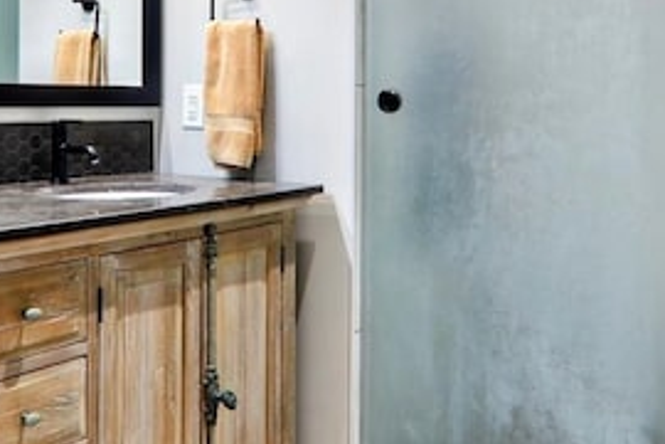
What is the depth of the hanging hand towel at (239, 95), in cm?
223.6
